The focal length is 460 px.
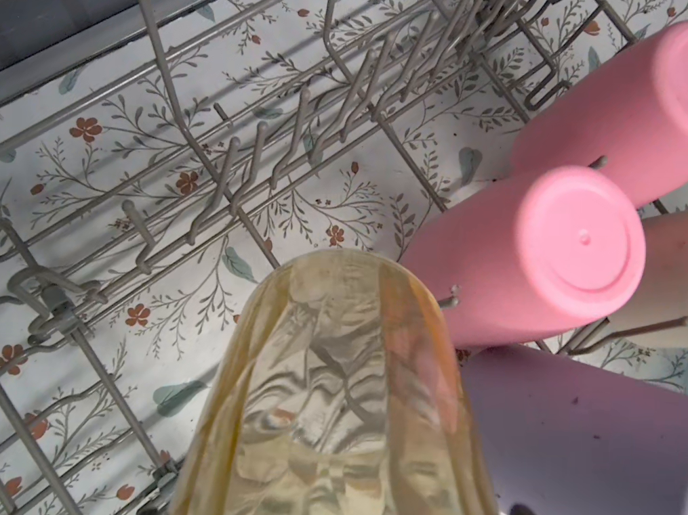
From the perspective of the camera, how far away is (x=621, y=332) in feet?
0.890

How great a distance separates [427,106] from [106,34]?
24.6 cm

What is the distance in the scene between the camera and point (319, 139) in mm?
330

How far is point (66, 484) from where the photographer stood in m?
0.256

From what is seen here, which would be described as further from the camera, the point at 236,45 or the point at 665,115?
the point at 236,45

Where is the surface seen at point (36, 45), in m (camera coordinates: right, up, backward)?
(-0.224, 0.144, -0.331)

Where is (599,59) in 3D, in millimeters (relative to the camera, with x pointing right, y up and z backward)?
(215, 155, -397)

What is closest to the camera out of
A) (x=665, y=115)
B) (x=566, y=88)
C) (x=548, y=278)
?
(x=548, y=278)

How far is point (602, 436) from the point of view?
0.557ft

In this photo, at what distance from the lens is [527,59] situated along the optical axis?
0.385m

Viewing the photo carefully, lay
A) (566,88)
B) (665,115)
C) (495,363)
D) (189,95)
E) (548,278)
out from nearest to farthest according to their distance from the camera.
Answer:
(548,278) → (665,115) → (495,363) → (189,95) → (566,88)

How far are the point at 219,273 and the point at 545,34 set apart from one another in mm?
327

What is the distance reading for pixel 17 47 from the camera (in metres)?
0.323

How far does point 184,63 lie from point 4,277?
18.0 cm

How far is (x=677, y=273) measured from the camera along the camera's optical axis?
24.6cm

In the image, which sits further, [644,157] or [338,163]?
[338,163]

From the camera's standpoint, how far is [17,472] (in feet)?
0.834

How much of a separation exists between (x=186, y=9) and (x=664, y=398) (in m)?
0.373

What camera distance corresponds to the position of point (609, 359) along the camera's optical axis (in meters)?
0.331

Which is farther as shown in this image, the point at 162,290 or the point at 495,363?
the point at 162,290

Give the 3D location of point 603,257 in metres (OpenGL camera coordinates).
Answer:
(0.102, 0.000, -0.183)

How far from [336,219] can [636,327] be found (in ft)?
0.626

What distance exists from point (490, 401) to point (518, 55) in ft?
0.928
